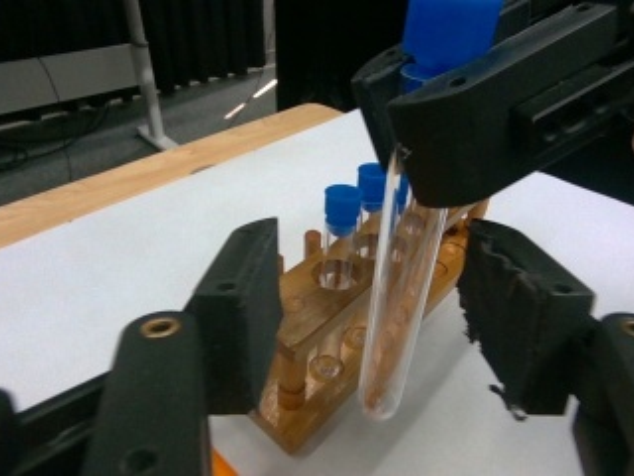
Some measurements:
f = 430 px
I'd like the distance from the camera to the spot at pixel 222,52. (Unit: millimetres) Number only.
2467
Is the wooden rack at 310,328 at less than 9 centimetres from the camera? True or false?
false
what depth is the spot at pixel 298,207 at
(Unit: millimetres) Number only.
399
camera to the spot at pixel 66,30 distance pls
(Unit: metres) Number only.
1.814
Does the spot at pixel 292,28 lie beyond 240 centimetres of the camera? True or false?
false
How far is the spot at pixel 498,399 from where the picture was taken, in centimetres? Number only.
24.8
